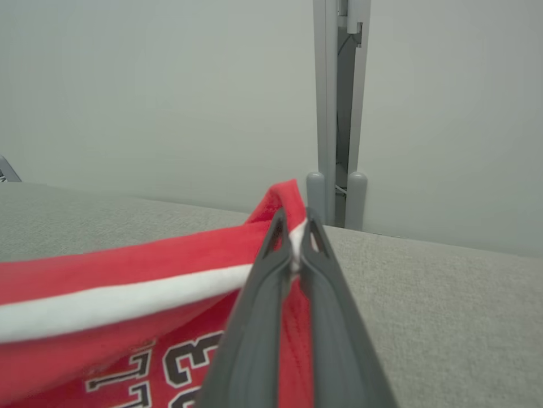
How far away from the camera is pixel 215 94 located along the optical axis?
566 millimetres

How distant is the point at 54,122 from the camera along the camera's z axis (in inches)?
30.44

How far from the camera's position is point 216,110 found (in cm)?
58.4

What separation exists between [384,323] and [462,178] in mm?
455

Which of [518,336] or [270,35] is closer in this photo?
[518,336]

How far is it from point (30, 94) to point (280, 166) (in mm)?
662

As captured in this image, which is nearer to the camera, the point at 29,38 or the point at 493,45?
the point at 493,45

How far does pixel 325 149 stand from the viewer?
0.556 metres

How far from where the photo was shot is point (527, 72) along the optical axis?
1.206ft

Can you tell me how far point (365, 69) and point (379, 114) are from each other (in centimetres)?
7.7

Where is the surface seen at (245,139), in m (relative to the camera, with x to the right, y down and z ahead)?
(-0.052, -0.136, 0.599)

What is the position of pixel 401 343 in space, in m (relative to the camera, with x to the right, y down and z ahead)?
(0.078, 0.084, 0.153)

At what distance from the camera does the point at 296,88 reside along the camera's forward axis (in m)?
0.504

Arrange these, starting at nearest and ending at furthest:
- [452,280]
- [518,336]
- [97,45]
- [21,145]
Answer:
[518,336] → [452,280] → [97,45] → [21,145]

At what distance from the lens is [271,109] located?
54.3cm

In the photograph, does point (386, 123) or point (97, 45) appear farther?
point (97, 45)

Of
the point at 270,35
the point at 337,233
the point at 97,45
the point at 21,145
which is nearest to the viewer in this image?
the point at 337,233

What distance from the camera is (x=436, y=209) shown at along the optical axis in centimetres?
54.8

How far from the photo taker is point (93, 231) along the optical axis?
0.308 metres

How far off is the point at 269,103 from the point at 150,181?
41.6 centimetres

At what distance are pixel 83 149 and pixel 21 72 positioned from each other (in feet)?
0.690

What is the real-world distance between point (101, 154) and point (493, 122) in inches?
34.81

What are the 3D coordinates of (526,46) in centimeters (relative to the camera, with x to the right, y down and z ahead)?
(35.7, -22.3, 35.2)
